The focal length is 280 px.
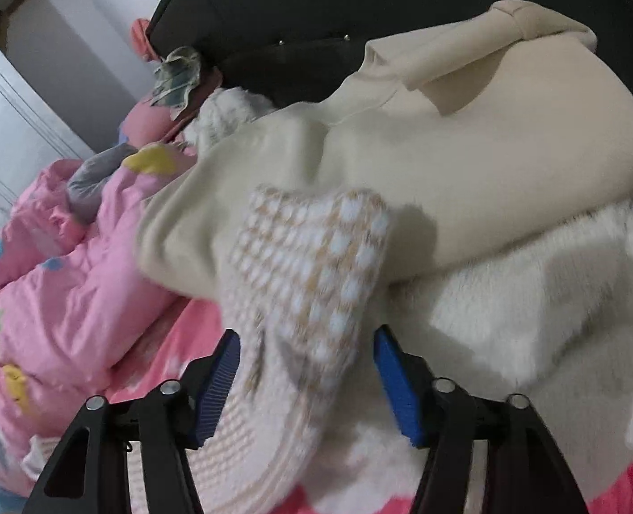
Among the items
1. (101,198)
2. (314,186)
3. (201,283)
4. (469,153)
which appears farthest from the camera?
(101,198)

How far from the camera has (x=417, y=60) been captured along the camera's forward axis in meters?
0.130

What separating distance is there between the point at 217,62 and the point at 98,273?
62.1 cm

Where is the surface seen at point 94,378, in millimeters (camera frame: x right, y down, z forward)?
(-352, 191, 300)

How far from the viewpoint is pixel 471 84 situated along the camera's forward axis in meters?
0.135

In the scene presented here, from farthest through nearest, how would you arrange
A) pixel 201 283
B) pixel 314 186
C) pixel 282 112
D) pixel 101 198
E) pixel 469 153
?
pixel 101 198, pixel 282 112, pixel 201 283, pixel 314 186, pixel 469 153

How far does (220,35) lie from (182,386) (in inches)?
28.04

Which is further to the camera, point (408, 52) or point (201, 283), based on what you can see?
point (201, 283)

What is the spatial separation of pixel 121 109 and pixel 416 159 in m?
2.525

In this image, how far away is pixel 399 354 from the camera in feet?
0.301

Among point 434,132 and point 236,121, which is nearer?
point 434,132

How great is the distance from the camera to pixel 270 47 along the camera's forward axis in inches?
16.45

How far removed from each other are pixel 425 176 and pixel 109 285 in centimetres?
38.0

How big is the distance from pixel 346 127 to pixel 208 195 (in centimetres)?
17.7

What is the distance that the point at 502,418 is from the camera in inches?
2.19

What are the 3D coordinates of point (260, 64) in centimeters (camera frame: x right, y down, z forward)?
(-11.7, -42.1, 48.7)

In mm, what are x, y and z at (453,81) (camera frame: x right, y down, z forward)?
(91, -116, 139)

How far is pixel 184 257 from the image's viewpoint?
0.288m

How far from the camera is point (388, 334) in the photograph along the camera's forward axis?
105 mm

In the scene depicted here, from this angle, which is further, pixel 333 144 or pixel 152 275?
pixel 152 275

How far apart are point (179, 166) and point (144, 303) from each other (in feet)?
0.721

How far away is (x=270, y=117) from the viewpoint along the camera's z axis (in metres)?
0.362

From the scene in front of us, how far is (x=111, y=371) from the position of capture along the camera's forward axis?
33.2cm
